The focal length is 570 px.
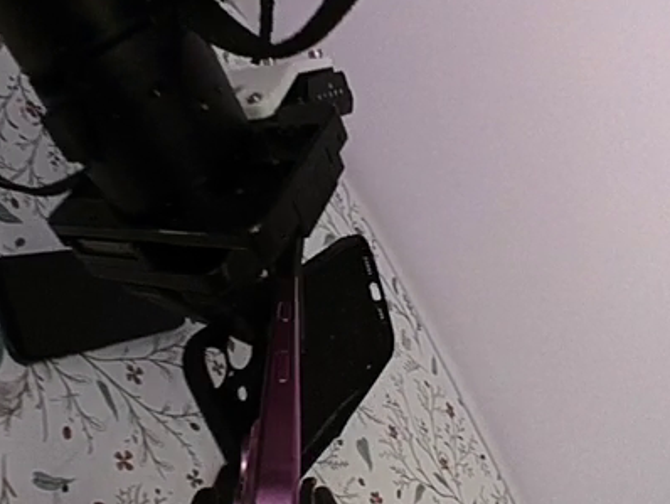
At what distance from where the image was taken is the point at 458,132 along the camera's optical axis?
26.08 inches

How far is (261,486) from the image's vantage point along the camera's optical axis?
8.5 cm

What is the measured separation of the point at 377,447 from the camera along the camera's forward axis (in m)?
0.525

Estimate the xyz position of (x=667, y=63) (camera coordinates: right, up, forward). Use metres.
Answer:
(0.365, 0.194, 0.529)

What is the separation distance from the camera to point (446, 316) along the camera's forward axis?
70.8 cm

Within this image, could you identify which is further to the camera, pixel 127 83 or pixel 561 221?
pixel 561 221

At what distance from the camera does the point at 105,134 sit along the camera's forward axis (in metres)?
0.151

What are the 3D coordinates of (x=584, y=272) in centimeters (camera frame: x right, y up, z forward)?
(28.6, -2.5, 61.6)

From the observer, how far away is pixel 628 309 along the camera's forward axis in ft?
1.957

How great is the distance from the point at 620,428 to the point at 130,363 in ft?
1.842

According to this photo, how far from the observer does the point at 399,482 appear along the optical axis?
0.523m

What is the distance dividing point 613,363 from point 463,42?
41.1 centimetres

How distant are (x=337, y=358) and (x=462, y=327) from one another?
0.446 meters

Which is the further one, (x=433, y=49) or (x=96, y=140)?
(x=433, y=49)

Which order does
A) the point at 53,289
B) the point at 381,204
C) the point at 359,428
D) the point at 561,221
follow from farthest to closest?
the point at 381,204 → the point at 561,221 → the point at 359,428 → the point at 53,289

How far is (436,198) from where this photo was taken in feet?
2.261

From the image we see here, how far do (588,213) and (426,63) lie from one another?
0.259m

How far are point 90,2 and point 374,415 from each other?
1.585 ft

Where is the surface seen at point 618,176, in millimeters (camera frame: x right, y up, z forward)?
(315, 78, 580)

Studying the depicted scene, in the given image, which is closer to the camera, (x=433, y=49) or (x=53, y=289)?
(x=53, y=289)

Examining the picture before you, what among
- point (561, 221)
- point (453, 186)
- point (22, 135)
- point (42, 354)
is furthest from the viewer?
point (453, 186)

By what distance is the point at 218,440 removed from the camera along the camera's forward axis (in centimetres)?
22.2

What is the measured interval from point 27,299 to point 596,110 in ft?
1.890
